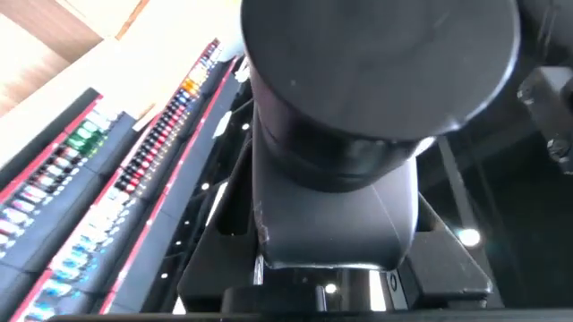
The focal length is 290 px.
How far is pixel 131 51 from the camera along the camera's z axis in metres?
0.80

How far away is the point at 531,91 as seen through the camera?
10.70 inches

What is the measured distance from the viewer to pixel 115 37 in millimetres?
673

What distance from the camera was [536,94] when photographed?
0.873ft

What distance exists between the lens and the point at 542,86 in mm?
261
